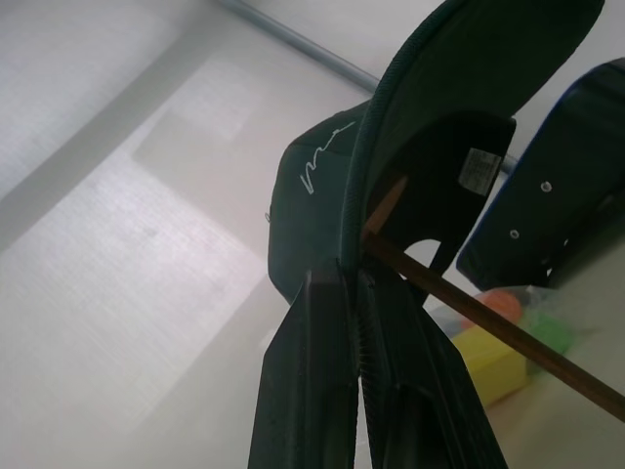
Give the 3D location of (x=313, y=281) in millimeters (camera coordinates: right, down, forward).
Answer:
(0, 10, 81)

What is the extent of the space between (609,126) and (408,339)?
0.512 meters

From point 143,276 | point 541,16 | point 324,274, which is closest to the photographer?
point 324,274

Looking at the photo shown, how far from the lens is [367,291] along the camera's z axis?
0.260ft

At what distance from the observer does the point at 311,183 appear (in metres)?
0.133

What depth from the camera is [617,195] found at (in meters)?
0.454

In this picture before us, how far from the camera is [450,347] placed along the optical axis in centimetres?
6.9

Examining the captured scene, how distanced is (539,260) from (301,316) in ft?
1.909

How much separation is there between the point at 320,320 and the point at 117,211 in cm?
82.7

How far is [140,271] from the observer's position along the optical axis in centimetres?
75.5

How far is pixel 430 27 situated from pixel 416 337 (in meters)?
0.064

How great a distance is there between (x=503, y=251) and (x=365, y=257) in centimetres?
55.9

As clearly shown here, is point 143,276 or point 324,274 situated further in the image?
point 143,276

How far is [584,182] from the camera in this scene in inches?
18.31

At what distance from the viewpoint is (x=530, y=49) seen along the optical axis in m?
0.126

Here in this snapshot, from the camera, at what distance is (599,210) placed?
47.5 cm

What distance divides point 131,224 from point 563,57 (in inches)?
31.27

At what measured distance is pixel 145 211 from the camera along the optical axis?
79.5 centimetres

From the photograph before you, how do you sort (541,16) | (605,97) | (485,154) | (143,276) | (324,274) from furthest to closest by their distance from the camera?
(143,276)
(605,97)
(485,154)
(541,16)
(324,274)

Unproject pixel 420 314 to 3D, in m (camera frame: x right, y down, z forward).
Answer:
(0.021, 0.015, 0.073)

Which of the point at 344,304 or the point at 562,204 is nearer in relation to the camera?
the point at 344,304

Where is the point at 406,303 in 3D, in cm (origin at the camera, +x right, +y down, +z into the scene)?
(1.8, 1.3, 7.5)

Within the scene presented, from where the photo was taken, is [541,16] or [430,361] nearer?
[430,361]
